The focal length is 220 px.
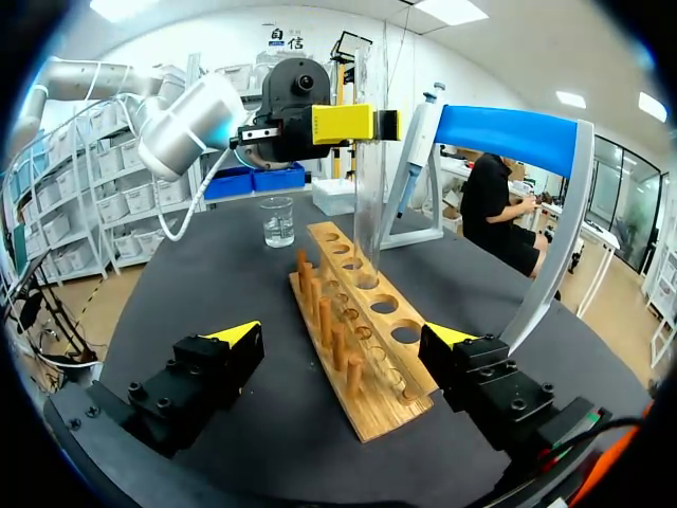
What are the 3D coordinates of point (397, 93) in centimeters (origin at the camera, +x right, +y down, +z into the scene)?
(66.2, -187.8, 220.9)

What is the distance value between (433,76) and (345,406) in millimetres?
3463

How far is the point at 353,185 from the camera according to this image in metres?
0.584

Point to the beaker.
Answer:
[278, 220]

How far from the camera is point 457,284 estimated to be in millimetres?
316

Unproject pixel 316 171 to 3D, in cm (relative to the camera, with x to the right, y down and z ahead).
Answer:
(-27.8, -79.3, 225.7)

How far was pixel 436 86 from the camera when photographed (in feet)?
0.834

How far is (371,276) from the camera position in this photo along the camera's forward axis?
18.0 centimetres

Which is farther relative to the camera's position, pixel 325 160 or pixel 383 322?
pixel 325 160

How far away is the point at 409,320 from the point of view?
148 mm

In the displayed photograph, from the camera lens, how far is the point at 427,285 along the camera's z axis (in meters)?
0.317

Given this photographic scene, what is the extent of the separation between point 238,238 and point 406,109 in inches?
108.72

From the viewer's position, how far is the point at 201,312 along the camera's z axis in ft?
0.821

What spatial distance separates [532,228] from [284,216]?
2006mm

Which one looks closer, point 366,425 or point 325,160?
point 366,425

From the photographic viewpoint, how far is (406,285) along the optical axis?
31.8cm

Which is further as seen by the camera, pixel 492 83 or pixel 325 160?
pixel 492 83

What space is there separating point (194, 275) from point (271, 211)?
18.0 cm
